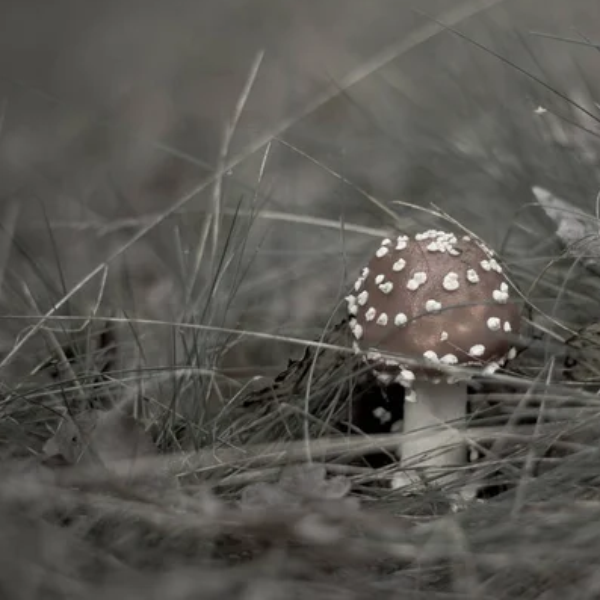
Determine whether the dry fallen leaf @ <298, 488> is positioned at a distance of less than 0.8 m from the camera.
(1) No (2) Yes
(2)
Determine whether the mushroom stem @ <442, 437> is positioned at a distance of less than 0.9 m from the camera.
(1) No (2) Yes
(2)
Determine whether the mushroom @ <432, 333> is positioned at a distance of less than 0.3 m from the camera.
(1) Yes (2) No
(2)
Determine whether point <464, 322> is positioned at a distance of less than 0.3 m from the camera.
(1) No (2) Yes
(1)
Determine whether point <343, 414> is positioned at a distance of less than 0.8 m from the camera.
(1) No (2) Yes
(2)
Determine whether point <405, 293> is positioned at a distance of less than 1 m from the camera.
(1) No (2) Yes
(2)
